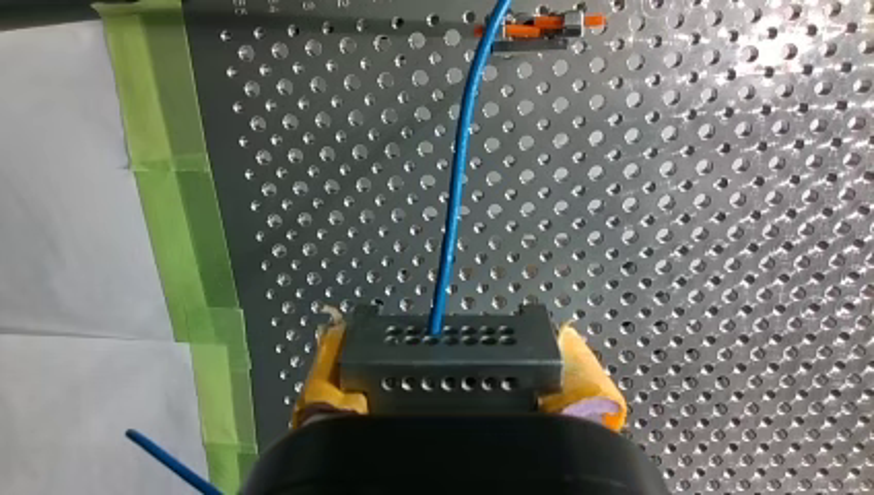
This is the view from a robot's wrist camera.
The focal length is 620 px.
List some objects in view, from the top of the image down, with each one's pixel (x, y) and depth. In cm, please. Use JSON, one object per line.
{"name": "green tape", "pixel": [147, 44], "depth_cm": 36.5}
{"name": "white paper sheet", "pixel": [75, 252], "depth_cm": 41.6}
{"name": "white paper sheet", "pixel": [66, 405], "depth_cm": 46.4}

